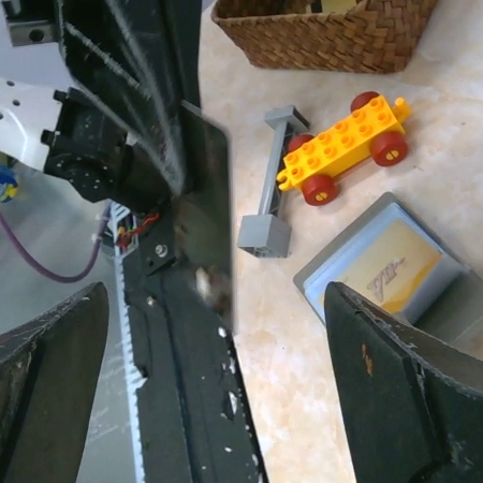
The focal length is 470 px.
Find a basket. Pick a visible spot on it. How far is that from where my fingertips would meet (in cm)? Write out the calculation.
Where the fingertips would meet: at (216, 292), depth ≈ 14.9 cm
Basket: at (360, 40), depth ≈ 36.8 cm
Forward = object depth - fingertip depth = 36.8 - 14.9 = 21.9 cm
Right of the fingertips ≈ 10.9 cm
Down from the fingertips ≈ -17.1 cm
Total distance = √(forward² + right² + down²) = √(21.9² + 10.9² + (-17.1)²) = 29.8 cm
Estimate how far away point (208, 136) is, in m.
0.155
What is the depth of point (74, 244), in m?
0.622
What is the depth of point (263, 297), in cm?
40.2
